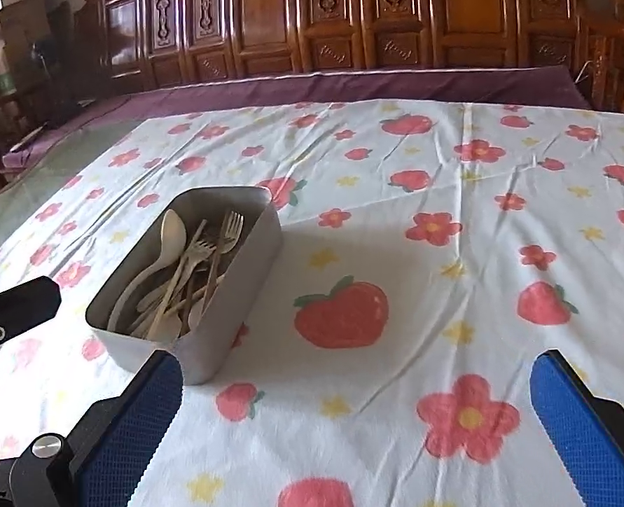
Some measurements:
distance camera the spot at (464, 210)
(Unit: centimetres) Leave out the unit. 44.0
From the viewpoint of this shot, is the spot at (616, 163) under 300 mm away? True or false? False.
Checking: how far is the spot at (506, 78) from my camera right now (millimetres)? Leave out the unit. 1032
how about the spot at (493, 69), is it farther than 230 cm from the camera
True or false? False.
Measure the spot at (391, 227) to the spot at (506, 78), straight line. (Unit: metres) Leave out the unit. 0.870
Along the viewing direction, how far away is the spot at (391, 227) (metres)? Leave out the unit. 0.442
